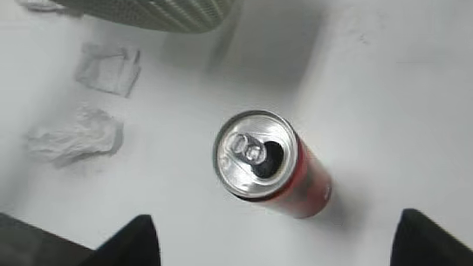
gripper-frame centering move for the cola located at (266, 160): 0.004 m left and 0.032 m down.
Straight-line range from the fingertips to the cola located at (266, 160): 0.131 m.
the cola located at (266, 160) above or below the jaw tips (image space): Above.
